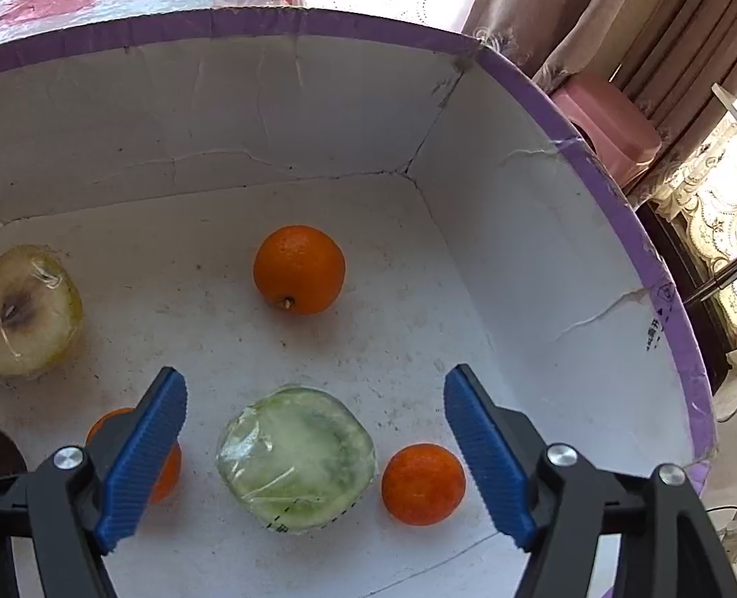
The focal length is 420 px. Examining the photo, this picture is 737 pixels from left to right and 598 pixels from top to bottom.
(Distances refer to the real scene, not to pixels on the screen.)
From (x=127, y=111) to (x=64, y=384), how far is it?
0.136 m

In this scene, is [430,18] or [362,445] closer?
[362,445]

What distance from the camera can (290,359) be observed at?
204mm

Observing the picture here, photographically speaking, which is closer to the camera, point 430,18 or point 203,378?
point 203,378

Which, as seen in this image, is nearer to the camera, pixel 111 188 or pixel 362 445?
pixel 362 445

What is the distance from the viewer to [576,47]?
73.0cm

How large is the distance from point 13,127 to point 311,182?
180 millimetres

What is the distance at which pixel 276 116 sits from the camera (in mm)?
203

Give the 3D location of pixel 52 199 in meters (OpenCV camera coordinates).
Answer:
(-0.176, -0.053, 0.180)

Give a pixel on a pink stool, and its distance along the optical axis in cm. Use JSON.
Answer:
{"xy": [610, 125], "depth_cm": 78.4}

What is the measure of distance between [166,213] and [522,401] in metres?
0.234

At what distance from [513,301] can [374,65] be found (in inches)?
5.93

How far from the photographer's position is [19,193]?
0.164 meters

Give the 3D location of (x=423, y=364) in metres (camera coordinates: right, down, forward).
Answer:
(0.030, 0.036, 0.225)

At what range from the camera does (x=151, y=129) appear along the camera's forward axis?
0.578ft

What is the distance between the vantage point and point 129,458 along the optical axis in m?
0.069

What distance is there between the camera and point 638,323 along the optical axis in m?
0.165

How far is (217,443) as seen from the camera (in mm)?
175
